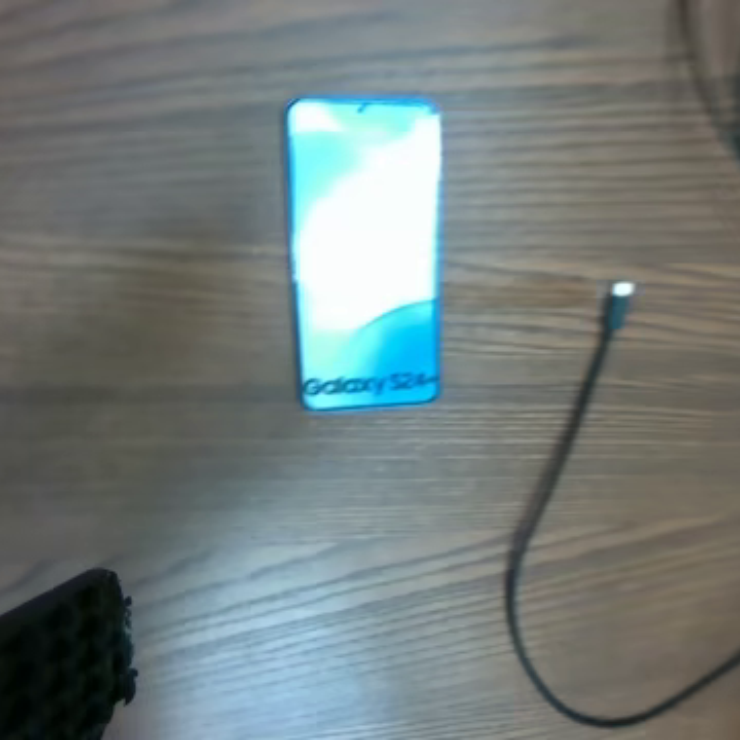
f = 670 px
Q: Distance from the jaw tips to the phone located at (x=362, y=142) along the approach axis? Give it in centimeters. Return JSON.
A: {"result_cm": 28.0}
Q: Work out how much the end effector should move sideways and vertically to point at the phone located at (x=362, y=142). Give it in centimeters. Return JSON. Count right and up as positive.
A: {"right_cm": -4.4, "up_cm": 2.8}
